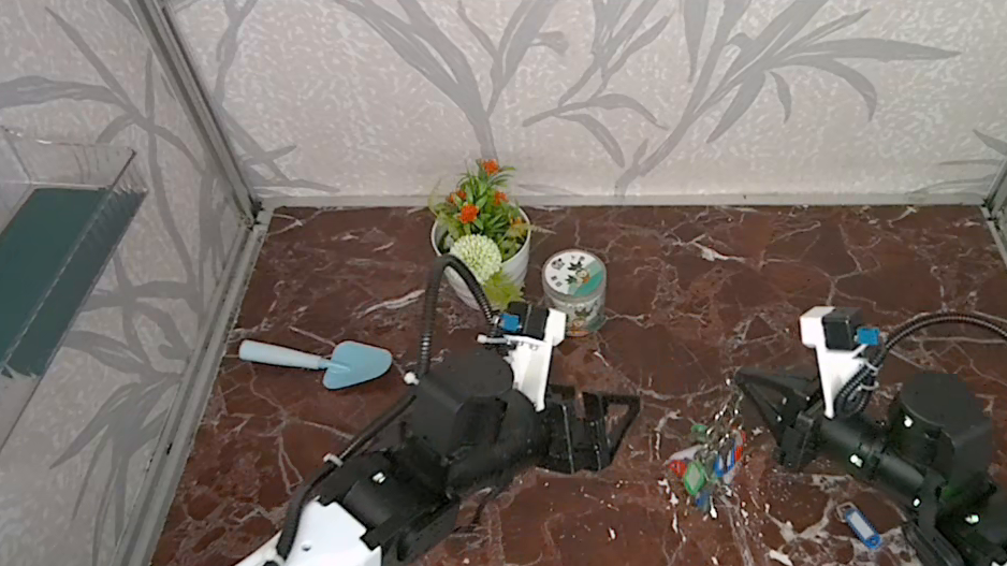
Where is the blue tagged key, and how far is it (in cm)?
(854, 519), 91.1 cm
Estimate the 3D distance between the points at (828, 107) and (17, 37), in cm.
100.3
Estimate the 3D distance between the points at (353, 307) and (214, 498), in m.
0.307
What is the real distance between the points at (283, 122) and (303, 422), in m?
0.455
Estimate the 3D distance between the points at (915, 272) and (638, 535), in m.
0.585
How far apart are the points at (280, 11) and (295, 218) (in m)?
0.328
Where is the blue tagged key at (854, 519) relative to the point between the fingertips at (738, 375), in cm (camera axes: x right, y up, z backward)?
15.8, -18.3, -13.2
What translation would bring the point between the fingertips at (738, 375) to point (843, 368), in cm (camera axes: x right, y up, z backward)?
7.4, 1.8, 9.4
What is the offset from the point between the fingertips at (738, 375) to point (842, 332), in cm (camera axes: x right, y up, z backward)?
6.7, 5.1, 11.3
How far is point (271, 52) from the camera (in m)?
1.078
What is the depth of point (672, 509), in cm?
92.4
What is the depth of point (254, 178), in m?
1.237
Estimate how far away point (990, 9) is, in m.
1.042
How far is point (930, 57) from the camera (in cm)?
110.1
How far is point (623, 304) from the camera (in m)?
1.120
